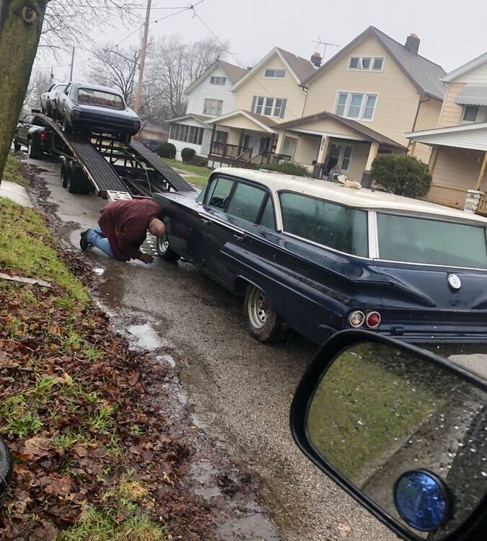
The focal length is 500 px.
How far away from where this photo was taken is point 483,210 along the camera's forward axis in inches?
826

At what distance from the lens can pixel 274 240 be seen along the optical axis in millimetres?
5238

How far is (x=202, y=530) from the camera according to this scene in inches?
109

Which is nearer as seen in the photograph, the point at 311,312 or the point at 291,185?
the point at 311,312

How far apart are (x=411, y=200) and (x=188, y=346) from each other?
3175 mm

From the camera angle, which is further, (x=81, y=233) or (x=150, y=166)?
(x=150, y=166)

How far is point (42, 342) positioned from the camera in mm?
4207

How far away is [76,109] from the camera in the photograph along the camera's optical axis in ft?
43.1

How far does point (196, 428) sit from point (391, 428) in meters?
2.50

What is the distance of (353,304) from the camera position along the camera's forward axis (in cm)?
409

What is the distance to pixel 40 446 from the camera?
2.93 m

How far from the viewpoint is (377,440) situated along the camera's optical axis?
1.59 m

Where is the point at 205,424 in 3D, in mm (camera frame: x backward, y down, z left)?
(-3900, 1193, 291)

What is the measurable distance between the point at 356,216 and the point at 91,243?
4.63 m

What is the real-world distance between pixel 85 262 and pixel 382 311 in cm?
481

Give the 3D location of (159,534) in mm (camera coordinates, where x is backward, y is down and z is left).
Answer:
(-2609, 1366, 434)

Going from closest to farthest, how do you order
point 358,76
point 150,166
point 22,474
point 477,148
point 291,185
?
point 22,474 → point 291,185 → point 150,166 → point 477,148 → point 358,76

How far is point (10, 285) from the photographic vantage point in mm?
5172

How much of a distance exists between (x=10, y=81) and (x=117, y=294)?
278 cm

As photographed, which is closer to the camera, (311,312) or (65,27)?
(311,312)

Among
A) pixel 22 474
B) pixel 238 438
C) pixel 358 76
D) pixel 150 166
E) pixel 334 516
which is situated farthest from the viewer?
pixel 358 76

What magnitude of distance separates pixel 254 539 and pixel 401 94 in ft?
94.8

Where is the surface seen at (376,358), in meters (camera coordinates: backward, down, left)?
(-1.74, 0.30, -0.46)
